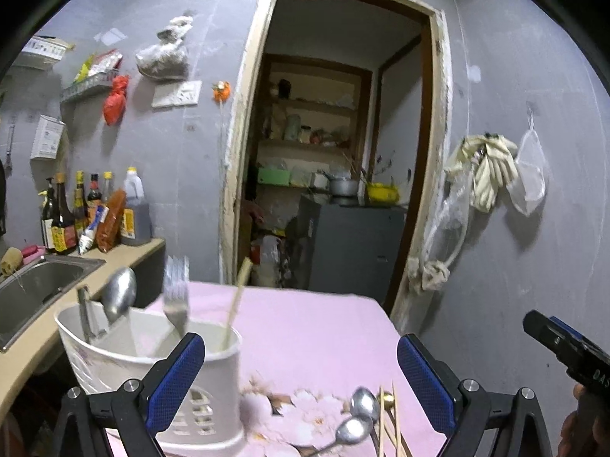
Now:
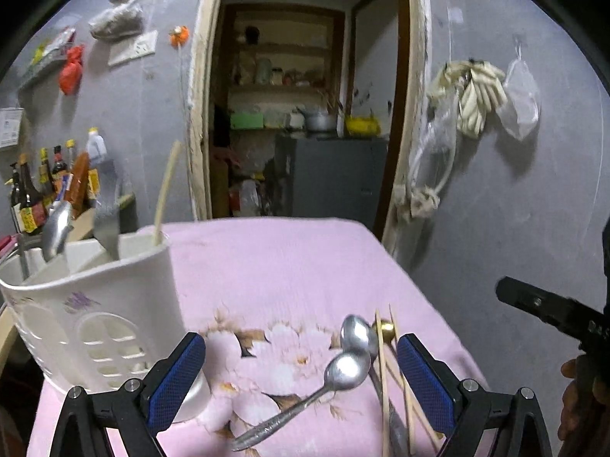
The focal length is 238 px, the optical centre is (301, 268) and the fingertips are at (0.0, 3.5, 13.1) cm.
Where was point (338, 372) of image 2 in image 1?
[346, 431]
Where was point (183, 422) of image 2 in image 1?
out of view
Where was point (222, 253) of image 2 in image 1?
[256, 322]
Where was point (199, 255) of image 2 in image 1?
[235, 321]
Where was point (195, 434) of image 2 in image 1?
out of view
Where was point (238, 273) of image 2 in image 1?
[269, 344]
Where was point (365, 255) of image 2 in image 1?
[377, 334]
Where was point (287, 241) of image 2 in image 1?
[311, 316]
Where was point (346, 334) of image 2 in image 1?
[355, 403]
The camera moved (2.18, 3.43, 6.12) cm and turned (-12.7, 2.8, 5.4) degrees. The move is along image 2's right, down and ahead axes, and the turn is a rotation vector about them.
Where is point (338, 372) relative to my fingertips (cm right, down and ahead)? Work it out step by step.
Same point in image 1: (346, 431)
Lens distortion: too large to triangulate
Estimated depth ≈ 19.3 cm
Right of the camera ≈ 3.2 cm
Down from the camera ≈ 9.1 cm
From the fingertips = (right, down, depth) − fingertips = (3.2, 9.1, 19.3) − (0.0, 3.5, 13.1) = (3.2, 5.6, 6.2) cm
Between the fingers? no
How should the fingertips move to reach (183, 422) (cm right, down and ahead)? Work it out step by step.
Same point in image 1: out of view, so can't triangulate
Estimated depth ≈ 13.9 cm
Right of the camera ≈ -9.1 cm
Down from the camera ≈ 11.9 cm
From the fingertips = (right, down, depth) − fingertips = (-9.1, 11.9, 13.9) − (0.0, 3.5, 13.1) = (-9.1, 8.4, 0.8) cm
Between the fingers? no
